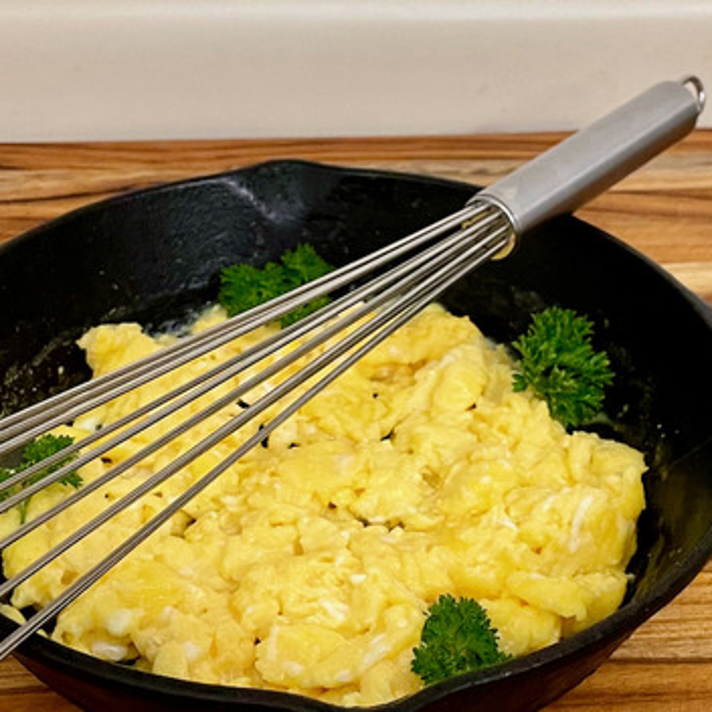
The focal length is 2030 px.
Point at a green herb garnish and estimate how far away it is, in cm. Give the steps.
Pixel: (563, 365)
Edges: (543, 312), (583, 423)
Size in pixels = √((583 − 543)² + (423 − 312)²) = 118 px
Actual size ≈ 3.0 cm
Depth = focal length × actual size ÷ size in pixels = 2030 × 3.0 ÷ 118 = 51.6 cm
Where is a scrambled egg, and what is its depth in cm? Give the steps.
Pixel: (342, 520)
Edges: (9, 569), (640, 484)
Size in pixels = √((640 − 9)² + (569 − 484)²) = 637 px
Actual size ≈ 15.1 cm
Depth = focal length × actual size ÷ size in pixels = 2030 × 15.1 ÷ 637 = 48.1 cm
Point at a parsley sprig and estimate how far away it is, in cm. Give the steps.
Pixel: (272, 282)
Edges: (219, 296), (332, 268)
Size in pixels = √((332 − 219)² + (296 − 268)²) = 116 px
Actual size ≈ 3.2 cm
Depth = focal length × actual size ÷ size in pixels = 2030 × 3.2 ÷ 116 = 56.0 cm
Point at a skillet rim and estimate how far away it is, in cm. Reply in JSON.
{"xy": [294, 700], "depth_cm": 40.1}
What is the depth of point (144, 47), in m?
0.67
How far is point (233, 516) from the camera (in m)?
0.49
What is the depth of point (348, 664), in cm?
44.8
